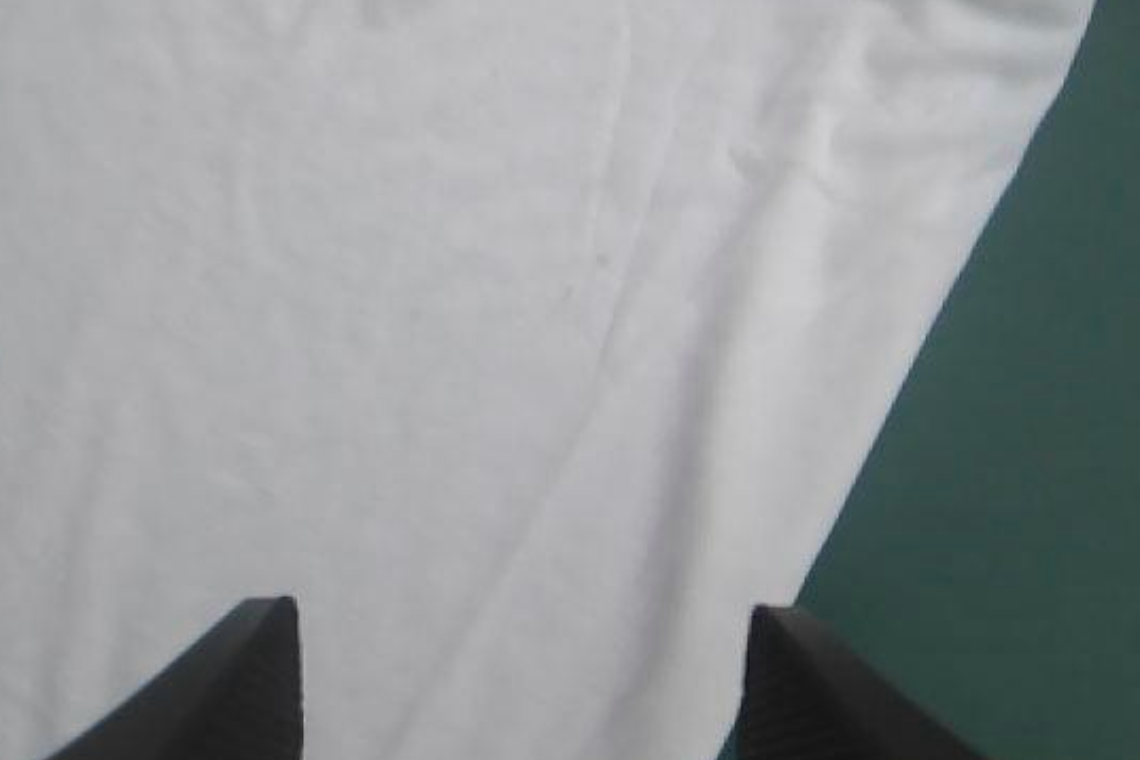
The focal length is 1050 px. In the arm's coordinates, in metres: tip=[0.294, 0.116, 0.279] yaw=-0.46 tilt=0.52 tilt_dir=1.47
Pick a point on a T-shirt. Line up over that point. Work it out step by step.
T-shirt: pixel (465, 296)
Going straight down, the gripper lands at: (636, 590)
Offset right in the image ≈ -0.054 m
Offset up in the image ≈ 0.088 m
Image right, in the arm's axes = (cos(yaw), sin(yaw)) = (cos(-0.46), sin(-0.46)) = (0.896, -0.444)
Image up, in the arm's axes = (-sin(yaw), cos(yaw)) = (0.444, 0.896)
Move = offset right · image right + offset up · image up = -0.054 · (0.896, -0.444) + 0.088 · (0.444, 0.896) = (-0.009, 0.103) m
Target = tip + move = (0.294, 0.116) + (-0.009, 0.103) = (0.285, 0.219) m
Distance to move = √((-0.009)² + 0.103²) = 0.103 m
Lined up already (within 0.02 m)? 0.103 ≥ 0.02, so no
